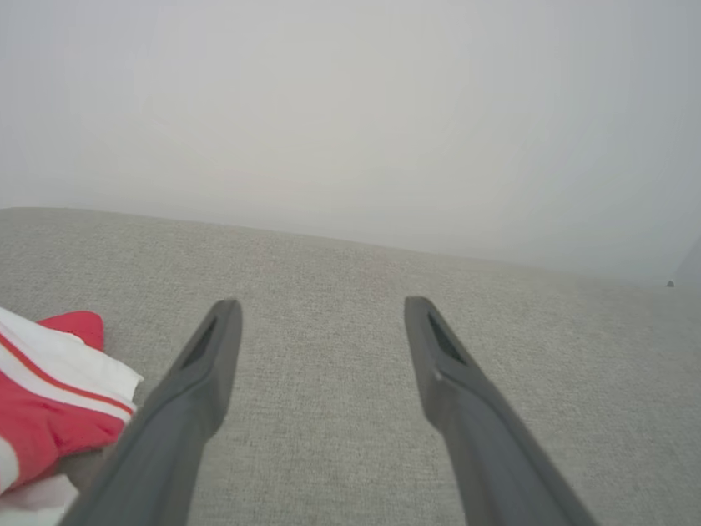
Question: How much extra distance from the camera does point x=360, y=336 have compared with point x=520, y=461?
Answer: 24.3 centimeters

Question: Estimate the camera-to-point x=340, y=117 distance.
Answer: 47.9 centimeters

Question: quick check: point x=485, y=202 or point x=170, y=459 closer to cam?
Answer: Point x=170, y=459

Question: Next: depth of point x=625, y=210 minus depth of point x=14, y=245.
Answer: 24.7 centimeters

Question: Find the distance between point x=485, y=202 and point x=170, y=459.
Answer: 54.9 centimeters

